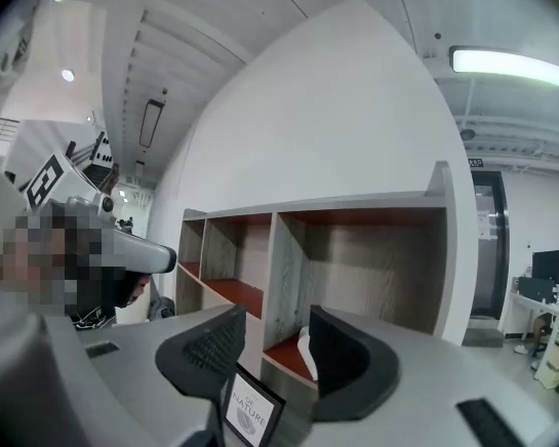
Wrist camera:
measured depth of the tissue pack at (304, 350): 9 inches
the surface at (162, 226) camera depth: 72 inches
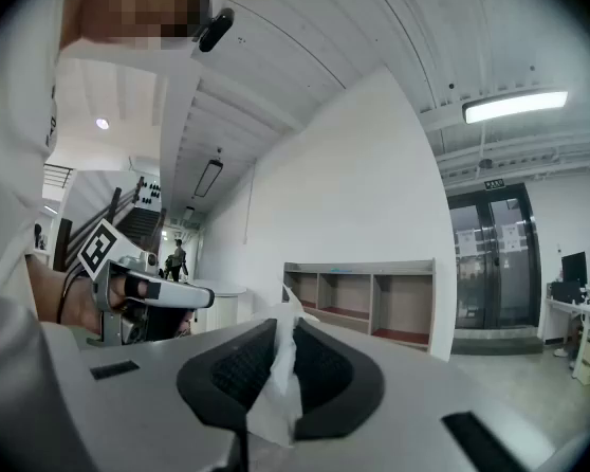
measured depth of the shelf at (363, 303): 30 inches
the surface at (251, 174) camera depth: 93 inches
